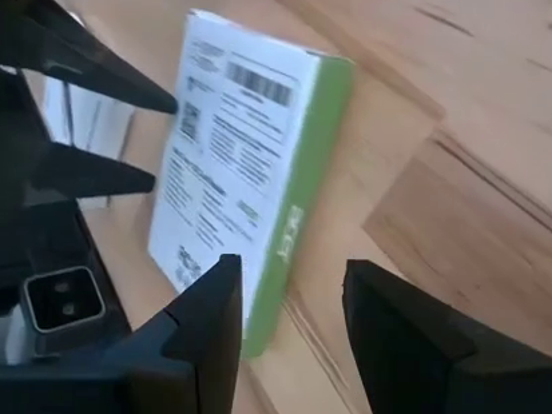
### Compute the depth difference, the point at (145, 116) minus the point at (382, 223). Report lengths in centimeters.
10.9 cm

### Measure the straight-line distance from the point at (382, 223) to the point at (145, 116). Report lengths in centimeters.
16.2 cm

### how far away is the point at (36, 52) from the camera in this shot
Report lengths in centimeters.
15.0 cm

